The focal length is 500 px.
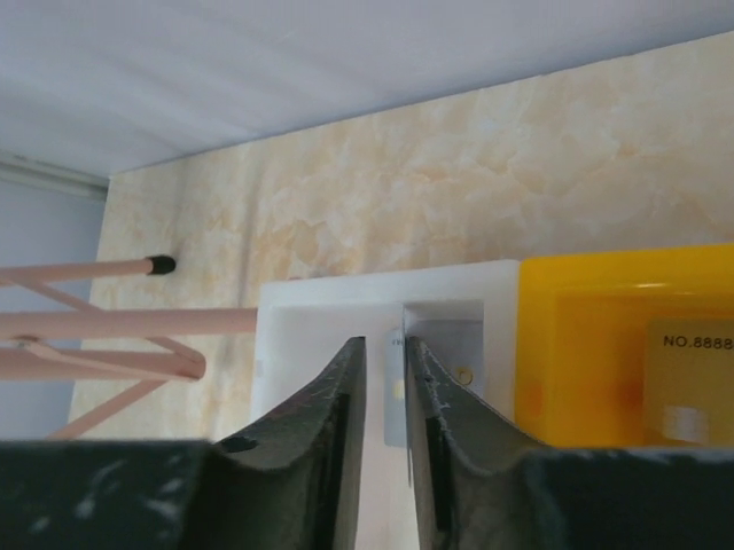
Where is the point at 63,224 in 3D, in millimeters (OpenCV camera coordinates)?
(-410, -69, 697)

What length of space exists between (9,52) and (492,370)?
37.7cm

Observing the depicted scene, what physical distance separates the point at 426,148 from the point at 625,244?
4.69 inches

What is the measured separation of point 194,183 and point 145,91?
123 millimetres

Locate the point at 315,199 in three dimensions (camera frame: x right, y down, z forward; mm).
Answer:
(-33, -49, 329)

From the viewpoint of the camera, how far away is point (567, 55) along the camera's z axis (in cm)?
20.3

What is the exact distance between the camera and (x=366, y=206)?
29.1cm

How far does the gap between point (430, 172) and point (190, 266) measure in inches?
10.89

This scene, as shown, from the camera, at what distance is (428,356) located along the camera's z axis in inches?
4.83

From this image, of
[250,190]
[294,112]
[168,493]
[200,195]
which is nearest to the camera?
[168,493]

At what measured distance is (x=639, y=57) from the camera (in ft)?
0.61

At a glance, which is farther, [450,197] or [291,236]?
[291,236]

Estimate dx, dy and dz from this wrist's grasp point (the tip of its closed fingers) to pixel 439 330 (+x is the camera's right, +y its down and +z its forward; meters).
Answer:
(0.016, -0.005, 0.001)

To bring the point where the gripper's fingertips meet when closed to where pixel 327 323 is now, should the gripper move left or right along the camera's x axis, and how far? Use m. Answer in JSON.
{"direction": "left", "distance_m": 0.021}

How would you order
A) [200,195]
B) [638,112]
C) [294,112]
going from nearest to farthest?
[638,112] → [294,112] → [200,195]

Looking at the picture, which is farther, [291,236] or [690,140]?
[291,236]

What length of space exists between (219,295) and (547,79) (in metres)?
0.30

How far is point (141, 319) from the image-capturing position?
0.814 feet

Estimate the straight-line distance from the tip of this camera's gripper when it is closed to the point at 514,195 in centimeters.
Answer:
10.8

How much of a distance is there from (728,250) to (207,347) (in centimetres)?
38.1

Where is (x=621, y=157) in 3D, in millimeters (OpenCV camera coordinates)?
(98, -45, 185)

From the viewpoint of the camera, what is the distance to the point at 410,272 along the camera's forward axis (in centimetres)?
15.2

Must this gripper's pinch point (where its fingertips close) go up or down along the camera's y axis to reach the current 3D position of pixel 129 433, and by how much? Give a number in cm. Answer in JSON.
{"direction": "down", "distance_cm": 13.6}

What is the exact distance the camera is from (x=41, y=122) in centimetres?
48.2

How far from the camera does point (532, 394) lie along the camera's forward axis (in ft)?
0.38

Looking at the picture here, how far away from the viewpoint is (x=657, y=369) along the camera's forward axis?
0.13m

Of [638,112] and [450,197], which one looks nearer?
[638,112]
